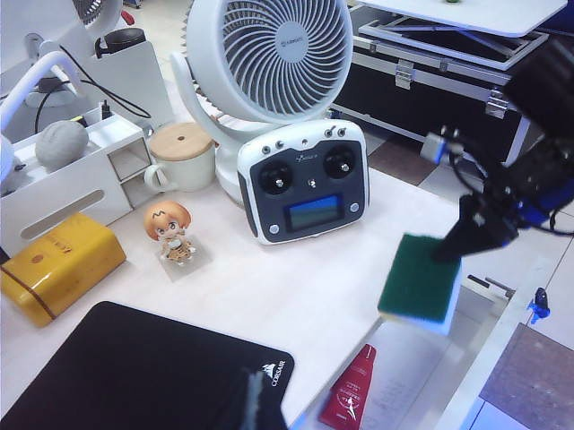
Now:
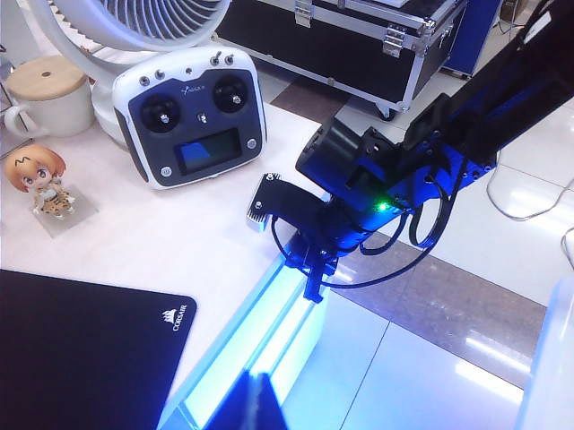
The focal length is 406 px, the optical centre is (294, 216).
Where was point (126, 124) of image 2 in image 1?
[246, 186]
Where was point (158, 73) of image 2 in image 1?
[278, 143]
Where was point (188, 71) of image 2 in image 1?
[304, 141]
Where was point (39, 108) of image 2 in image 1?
[172, 167]
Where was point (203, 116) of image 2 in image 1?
[312, 181]
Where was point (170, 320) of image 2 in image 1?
[269, 374]
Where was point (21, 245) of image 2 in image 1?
[147, 286]
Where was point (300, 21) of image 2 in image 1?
[399, 84]
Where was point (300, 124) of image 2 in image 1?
[400, 189]
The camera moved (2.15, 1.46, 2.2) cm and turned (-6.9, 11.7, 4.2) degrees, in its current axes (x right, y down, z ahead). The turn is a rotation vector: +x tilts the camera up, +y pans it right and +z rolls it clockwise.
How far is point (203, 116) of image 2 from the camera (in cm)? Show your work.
In image 1: (312, 181)
Lens distortion: small
With the camera's turn undone = (312, 181) rotated by (6.9, -11.7, -4.2) degrees = (224, 132)
Parallax in x = 224 − 203 = 21 px
Pixels from centre = 224 − 294 = -70 px
Depth = (focal length × move right − pixels from centre × move ahead) / parallax = (406 × 2.15 − (-70) × 2.2) / 21 = (872.9 − (-154)) / 21 = 1026.9 / 21 = 48.9 cm
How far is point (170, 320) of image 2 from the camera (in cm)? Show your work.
In image 1: (269, 374)
Lens distortion: small
With the camera's turn undone = (269, 374) rotated by (6.9, -11.7, -4.2) degrees = (196, 328)
Parallax in x = 196 − 170 = 26 px
Pixels from centre = 196 − 294 = -98 px
Depth = (focal length × move right − pixels from centre × move ahead) / parallax = (406 × 2.15 − (-98) × 2.2) / 26 = (872.9 − (-215.6)) / 26 = 1088.5 / 26 = 41.9 cm
